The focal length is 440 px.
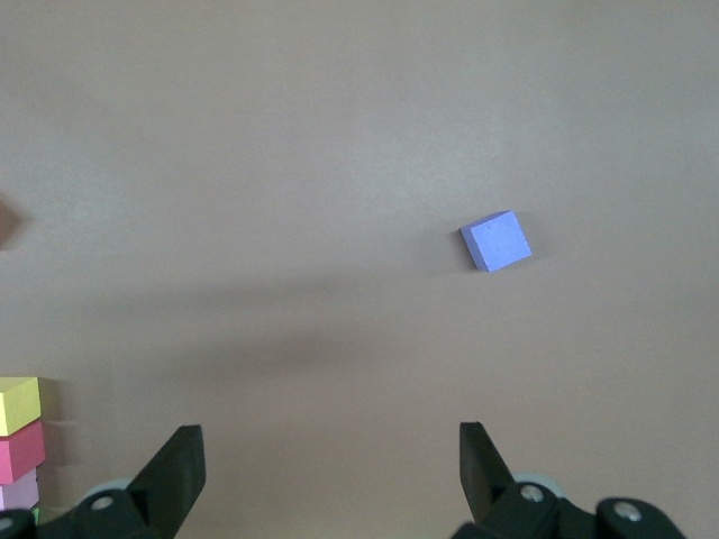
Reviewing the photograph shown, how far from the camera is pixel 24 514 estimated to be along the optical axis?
0.10 metres

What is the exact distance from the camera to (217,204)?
59.7 centimetres

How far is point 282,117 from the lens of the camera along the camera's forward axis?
1.908 ft

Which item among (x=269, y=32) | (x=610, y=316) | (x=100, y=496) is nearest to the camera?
(x=100, y=496)

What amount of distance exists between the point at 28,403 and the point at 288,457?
1.222 ft

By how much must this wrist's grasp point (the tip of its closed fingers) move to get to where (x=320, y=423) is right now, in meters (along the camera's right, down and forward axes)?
(-0.050, 0.164, 0.471)

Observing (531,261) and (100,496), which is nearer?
(100,496)

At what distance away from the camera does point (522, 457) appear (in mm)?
639

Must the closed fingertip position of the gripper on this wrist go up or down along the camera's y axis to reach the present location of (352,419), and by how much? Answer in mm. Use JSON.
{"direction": "down", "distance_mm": 157}

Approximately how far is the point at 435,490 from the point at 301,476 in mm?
201

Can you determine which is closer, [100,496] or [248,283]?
[100,496]

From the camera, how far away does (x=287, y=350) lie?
0.62 m

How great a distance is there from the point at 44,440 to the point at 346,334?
47.8 centimetres

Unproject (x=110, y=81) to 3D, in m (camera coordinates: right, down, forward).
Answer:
(-0.337, -0.255, 0.577)

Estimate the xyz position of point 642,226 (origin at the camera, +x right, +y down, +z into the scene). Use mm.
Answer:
(387, -62, 597)

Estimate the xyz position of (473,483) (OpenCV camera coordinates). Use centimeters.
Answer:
(3.5, 6.7, 13.7)

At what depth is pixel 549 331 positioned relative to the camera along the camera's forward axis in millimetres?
616

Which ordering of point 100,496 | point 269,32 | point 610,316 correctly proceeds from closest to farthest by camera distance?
1. point 100,496
2. point 269,32
3. point 610,316

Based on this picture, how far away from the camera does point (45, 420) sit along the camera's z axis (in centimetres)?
63.5

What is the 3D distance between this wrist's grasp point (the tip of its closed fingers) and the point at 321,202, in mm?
460

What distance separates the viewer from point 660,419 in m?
0.63

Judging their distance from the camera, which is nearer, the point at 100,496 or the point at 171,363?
the point at 100,496

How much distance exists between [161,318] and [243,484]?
27.6 centimetres

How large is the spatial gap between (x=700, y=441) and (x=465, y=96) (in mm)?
607

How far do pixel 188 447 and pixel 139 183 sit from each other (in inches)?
21.64

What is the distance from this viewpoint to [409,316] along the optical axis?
61.4cm

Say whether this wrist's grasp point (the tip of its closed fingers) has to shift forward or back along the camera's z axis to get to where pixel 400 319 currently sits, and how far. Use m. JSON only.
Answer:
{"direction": "forward", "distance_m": 0.451}
